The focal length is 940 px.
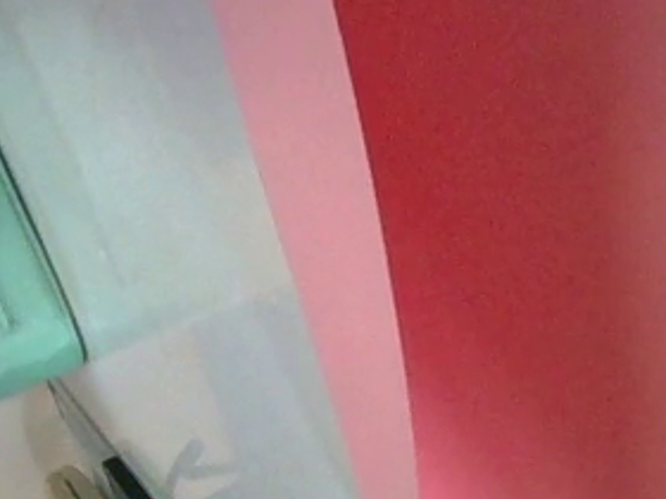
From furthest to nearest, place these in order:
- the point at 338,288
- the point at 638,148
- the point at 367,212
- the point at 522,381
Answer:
1. the point at 338,288
2. the point at 367,212
3. the point at 522,381
4. the point at 638,148

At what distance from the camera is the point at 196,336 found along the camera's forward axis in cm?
27.5

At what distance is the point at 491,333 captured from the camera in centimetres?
10.6

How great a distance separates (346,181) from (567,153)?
0.061 m

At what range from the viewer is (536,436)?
109 millimetres

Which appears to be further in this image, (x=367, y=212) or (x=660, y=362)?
(x=367, y=212)

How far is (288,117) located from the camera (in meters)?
0.157

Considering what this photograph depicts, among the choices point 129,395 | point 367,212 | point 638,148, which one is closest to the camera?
point 638,148

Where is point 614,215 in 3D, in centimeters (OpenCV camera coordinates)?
(2.7, -0.3, 8.8)

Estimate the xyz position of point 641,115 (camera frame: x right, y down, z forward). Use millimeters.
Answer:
(27, -12, 81)

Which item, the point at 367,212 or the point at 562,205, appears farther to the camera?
the point at 367,212

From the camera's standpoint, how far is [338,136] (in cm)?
14.4

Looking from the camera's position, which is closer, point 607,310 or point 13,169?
point 607,310

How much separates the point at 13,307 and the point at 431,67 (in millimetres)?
412

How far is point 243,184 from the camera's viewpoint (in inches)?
7.40

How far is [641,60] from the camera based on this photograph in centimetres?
7.9

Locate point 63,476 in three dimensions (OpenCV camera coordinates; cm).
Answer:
(-20.6, 17.5, 72.5)

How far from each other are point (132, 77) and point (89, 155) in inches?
3.31

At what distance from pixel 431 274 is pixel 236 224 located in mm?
102

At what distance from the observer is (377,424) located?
0.178 m

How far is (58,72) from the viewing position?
295mm

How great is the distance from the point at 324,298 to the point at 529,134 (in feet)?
0.286
